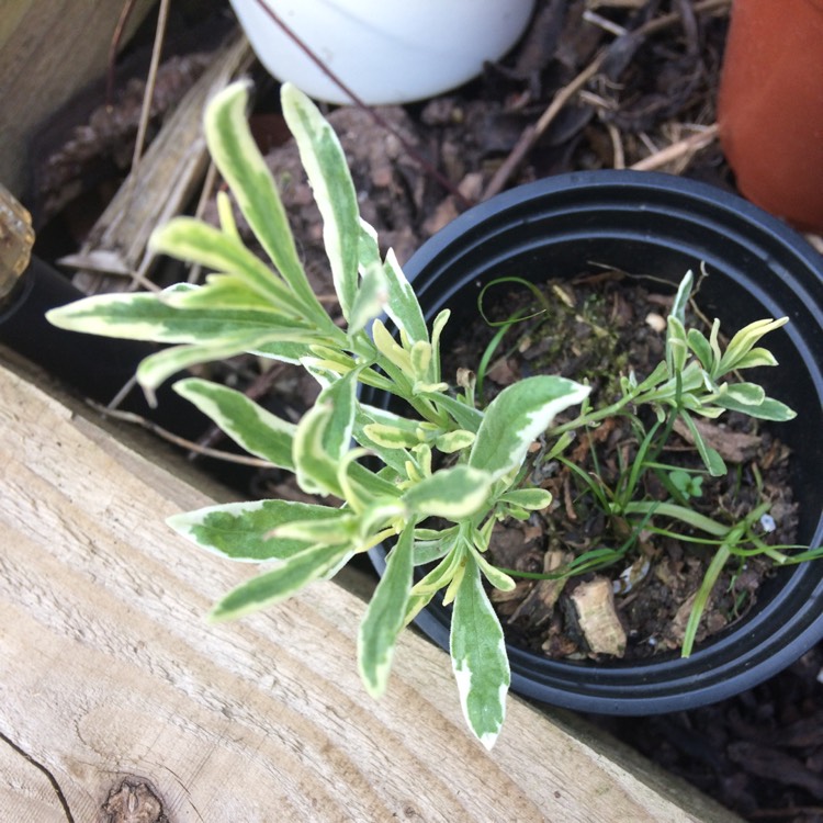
From where the camera stands, is the variegated leaf at (256,189) or the thin stick at (540,127) closer?
Answer: The variegated leaf.
Length of the green leaf at (160,319) (longest side), in metres? No need to be exact.
Answer: 0.05 meters.
